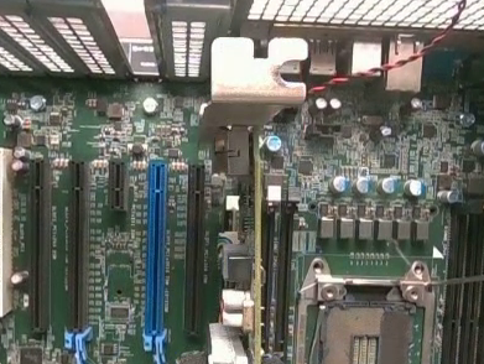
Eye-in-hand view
<question>please estimate depth for the green circuit board at pixel (119, 291)
Measure in cm. Use a full sentence.</question>
<answer>From where the picture was taken, the green circuit board at pixel (119, 291) is about 25.2 centimetres away.</answer>
<question>please estimate depth for the open processor socket at pixel (365, 333)
Measure in cm. Use a full sentence.</question>
<answer>From where the picture was taken, the open processor socket at pixel (365, 333) is about 26.6 centimetres away.</answer>
<question>please estimate depth for the spot at (82, 9)
Measure in cm. Use a full sentence.</question>
<answer>From where the picture was taken, the spot at (82, 9) is about 15.3 centimetres away.</answer>
<question>please estimate depth for the spot at (392, 277)
Measure in cm. Use a full sentence.</question>
<answer>From where the picture was taken, the spot at (392, 277) is about 26.9 centimetres away.</answer>
